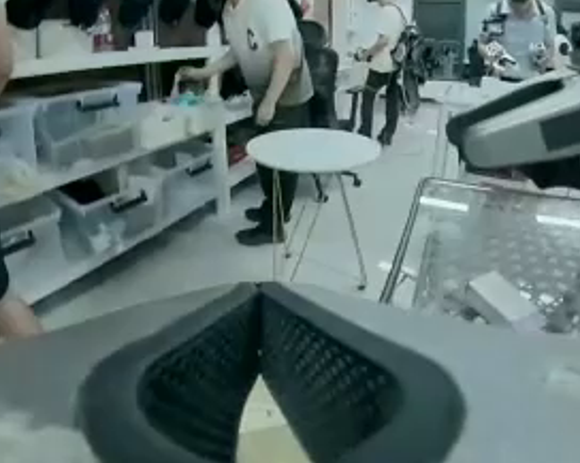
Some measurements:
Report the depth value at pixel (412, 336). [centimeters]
Maybe 9 cm.
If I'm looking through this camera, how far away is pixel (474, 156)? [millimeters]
Depth: 190 mm.
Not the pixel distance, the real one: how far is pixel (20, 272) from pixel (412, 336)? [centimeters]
Just about 140 cm.
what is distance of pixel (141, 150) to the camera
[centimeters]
I'd say 130 cm.
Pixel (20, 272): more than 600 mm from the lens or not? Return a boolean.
true
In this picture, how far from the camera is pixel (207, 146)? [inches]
The depth is 68 in.
